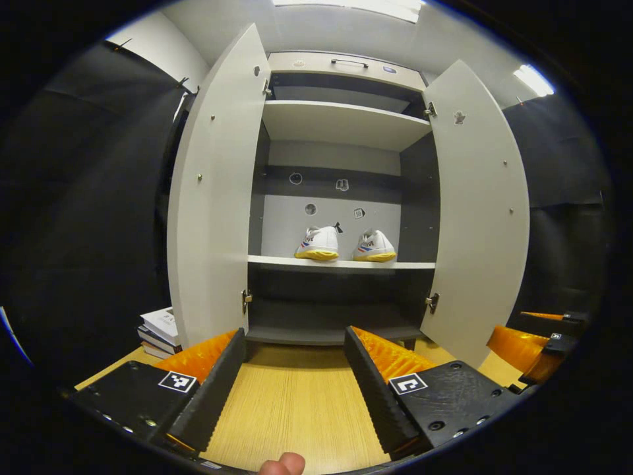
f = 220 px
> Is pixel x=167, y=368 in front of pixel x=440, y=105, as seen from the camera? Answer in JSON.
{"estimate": true}
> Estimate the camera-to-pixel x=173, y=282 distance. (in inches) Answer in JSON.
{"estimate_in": 7.0}
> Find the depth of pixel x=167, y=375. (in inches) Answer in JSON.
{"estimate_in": 2.2}
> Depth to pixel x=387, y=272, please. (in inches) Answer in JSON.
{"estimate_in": 26.8}
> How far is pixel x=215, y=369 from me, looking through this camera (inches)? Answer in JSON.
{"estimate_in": 3.1}
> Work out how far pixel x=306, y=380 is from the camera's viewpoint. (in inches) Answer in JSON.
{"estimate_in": 15.5}
